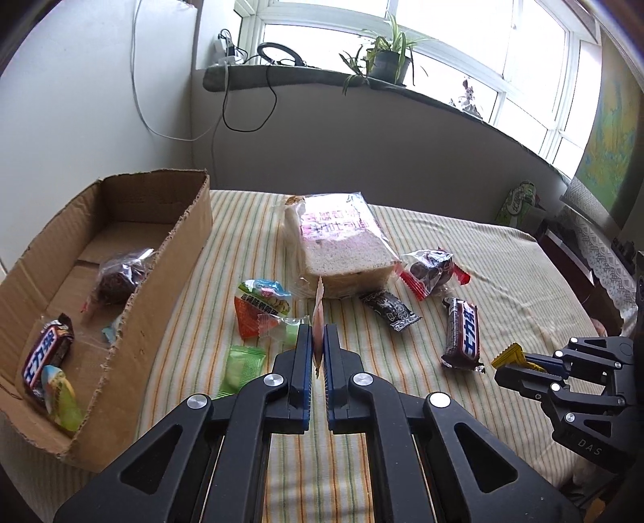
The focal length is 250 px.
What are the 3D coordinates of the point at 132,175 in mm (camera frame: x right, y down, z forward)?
(-206, -103, 206)

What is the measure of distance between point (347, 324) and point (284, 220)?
0.423 ft

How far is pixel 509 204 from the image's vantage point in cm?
71.8

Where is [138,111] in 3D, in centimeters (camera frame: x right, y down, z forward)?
(-33.7, -29.5, 30.4)

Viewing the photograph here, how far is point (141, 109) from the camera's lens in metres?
0.31

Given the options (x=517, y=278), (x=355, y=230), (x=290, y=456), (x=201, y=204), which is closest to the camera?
(x=290, y=456)

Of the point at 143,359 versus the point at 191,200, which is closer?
the point at 143,359

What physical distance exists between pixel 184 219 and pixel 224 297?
0.07 m

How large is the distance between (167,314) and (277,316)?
3.21 inches

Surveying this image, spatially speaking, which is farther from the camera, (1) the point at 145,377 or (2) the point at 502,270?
(2) the point at 502,270

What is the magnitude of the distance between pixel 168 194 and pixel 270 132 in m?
0.46

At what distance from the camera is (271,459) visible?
0.350ft

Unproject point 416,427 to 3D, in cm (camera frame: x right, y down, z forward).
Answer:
(3.2, 5.1, 6.3)

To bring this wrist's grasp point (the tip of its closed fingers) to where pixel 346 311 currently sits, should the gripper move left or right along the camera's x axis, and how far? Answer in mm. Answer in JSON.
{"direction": "right", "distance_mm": 24}

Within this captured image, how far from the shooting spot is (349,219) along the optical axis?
0.22m

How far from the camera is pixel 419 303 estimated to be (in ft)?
0.71

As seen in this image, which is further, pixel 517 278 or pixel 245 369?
pixel 517 278

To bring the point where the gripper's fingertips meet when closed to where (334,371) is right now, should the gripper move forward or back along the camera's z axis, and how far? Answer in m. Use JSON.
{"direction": "back", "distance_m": 0.047}

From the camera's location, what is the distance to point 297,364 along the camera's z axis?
3.43 inches

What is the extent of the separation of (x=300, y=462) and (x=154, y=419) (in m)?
0.09

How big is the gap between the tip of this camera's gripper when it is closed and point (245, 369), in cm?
5.5

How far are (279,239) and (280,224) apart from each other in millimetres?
28

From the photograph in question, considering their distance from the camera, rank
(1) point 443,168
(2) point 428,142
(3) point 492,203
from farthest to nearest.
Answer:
(3) point 492,203
(1) point 443,168
(2) point 428,142

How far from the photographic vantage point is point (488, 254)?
0.30 metres

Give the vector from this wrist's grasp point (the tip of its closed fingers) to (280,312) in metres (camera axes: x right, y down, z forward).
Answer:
(-0.026, -0.003, 0.043)

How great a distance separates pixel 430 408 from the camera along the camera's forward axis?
0.201 ft

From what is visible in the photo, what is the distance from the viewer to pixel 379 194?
2.395 ft
